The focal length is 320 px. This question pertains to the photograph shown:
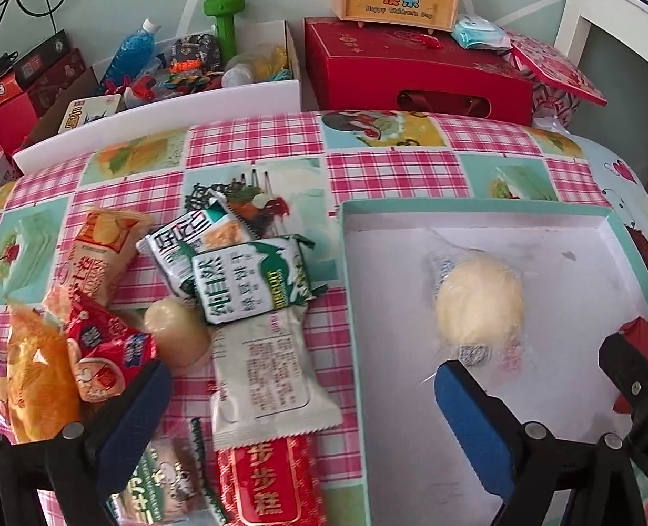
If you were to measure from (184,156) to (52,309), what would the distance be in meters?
0.180

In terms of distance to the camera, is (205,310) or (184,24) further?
(184,24)

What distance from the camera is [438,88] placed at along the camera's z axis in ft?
1.232

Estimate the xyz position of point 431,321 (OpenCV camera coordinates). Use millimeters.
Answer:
(71, 38, 202)

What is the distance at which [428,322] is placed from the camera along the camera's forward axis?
202 mm

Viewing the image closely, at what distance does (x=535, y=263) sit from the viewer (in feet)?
0.749

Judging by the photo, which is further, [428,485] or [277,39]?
[277,39]

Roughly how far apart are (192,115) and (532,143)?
15.30 inches

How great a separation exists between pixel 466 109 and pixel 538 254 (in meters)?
0.272

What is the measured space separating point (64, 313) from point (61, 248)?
0.301ft

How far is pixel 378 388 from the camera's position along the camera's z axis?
0.178 m

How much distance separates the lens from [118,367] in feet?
0.462

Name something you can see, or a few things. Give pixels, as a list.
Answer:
- red packet [639,337]

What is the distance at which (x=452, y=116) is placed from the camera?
31.9 centimetres

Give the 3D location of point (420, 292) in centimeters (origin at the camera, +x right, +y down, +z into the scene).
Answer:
(6.6, 2.0, 21.4)

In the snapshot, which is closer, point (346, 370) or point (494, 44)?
point (346, 370)

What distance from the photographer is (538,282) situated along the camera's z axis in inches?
8.61

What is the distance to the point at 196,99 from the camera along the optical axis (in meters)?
0.301
